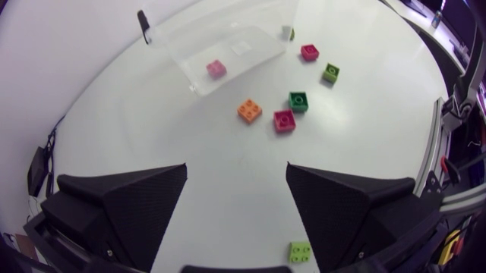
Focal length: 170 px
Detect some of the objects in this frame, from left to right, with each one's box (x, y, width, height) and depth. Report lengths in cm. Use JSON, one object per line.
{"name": "clear plastic container", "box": [143, 0, 155, 96], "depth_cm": 25.7}
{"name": "red toy brick", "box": [207, 60, 19, 20], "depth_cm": 30.0}
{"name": "orange toy brick", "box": [238, 99, 24, 25], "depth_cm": 29.6}
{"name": "red toy brick", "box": [274, 110, 22, 23], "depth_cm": 28.6}
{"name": "lime green toy brick", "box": [289, 242, 22, 21], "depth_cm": 18.9}
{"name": "lime green toy brick", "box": [289, 93, 19, 19], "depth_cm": 28.9}
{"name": "red toy brick", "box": [301, 44, 18, 17], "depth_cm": 33.6}
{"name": "lime green toy brick", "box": [322, 64, 17, 19], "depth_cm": 30.5}

